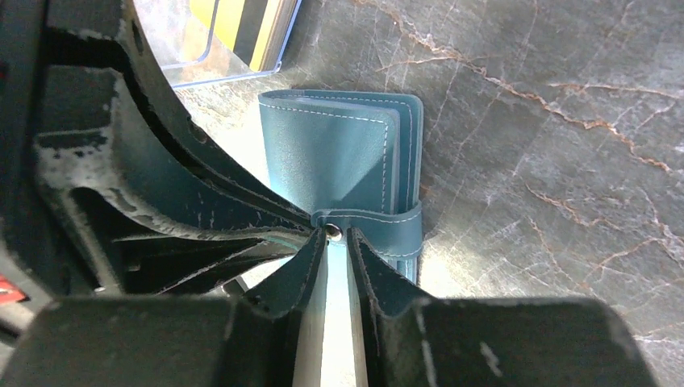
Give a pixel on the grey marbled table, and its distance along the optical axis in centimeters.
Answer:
(524, 161), 11.5 centimeters

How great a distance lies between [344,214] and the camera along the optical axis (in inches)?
5.73

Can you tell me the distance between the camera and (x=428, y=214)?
0.476 ft

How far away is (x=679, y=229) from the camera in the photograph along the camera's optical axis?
97 mm

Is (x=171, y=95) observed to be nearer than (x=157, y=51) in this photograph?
Yes

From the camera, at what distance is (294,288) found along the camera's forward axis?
0.083m

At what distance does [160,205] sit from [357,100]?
0.093 meters

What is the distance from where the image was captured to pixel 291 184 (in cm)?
16.1

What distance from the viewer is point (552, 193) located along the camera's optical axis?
0.113 m

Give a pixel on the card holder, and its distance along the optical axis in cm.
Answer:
(339,153), 13.9 cm

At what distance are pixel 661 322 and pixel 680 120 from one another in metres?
0.062

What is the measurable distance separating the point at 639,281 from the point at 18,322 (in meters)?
0.159

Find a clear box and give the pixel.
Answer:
(242,76)

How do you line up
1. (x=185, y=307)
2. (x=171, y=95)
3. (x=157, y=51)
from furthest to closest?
(x=157, y=51), (x=171, y=95), (x=185, y=307)

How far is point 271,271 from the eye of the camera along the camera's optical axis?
24.1 centimetres

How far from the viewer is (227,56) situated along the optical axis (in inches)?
7.43

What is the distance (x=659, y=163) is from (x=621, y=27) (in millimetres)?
38

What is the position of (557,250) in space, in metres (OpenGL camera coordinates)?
(0.074, -0.019, -0.118)

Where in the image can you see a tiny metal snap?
(332, 232)

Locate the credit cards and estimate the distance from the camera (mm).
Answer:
[242,24], 156 mm

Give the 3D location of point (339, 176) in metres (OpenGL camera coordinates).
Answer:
(0.000, 0.008, -0.143)

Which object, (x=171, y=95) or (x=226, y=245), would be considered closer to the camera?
(x=171, y=95)
